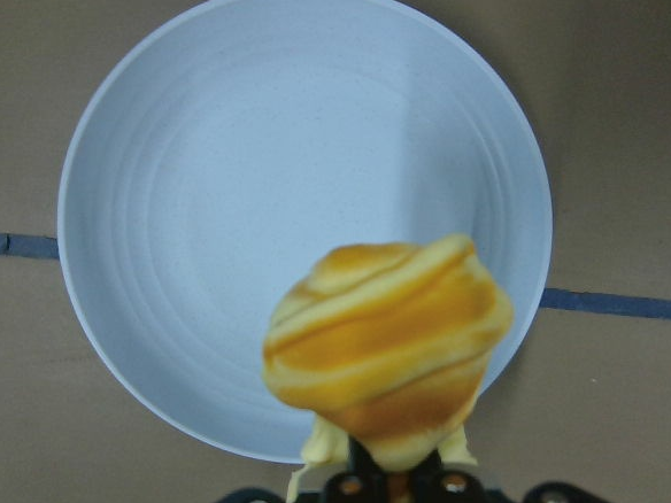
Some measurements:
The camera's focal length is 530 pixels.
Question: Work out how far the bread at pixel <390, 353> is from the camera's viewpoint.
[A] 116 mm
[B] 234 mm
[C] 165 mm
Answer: A

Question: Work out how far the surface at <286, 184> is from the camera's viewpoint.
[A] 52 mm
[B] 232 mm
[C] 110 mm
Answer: B

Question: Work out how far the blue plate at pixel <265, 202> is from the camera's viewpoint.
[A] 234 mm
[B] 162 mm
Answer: A

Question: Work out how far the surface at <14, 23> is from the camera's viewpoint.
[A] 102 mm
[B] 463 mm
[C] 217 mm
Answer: C

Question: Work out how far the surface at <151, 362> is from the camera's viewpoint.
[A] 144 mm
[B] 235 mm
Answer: B

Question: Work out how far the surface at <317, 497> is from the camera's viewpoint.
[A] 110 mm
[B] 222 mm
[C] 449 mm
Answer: A

